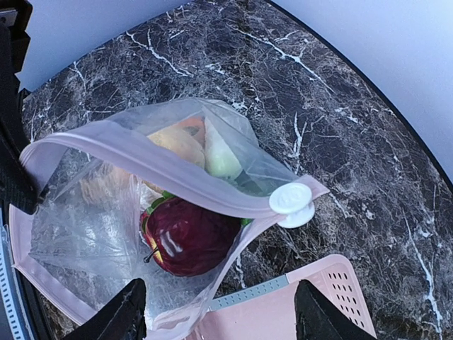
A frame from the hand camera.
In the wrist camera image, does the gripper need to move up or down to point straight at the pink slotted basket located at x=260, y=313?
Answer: down
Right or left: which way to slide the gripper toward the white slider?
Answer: right
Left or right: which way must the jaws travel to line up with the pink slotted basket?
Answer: right
